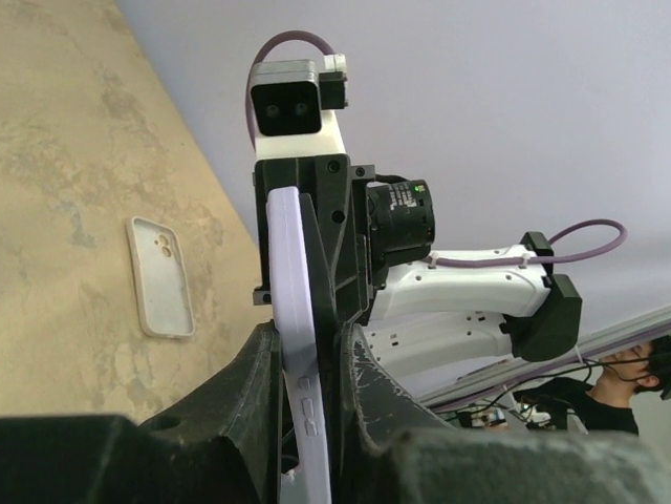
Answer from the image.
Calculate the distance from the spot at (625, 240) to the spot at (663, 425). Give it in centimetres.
234.3 cm
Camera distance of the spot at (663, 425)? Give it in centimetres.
241.6 cm
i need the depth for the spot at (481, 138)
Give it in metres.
0.725 m
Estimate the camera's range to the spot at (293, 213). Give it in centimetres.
15.3 cm
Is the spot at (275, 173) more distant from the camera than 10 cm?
yes
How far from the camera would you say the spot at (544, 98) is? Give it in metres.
0.690 m
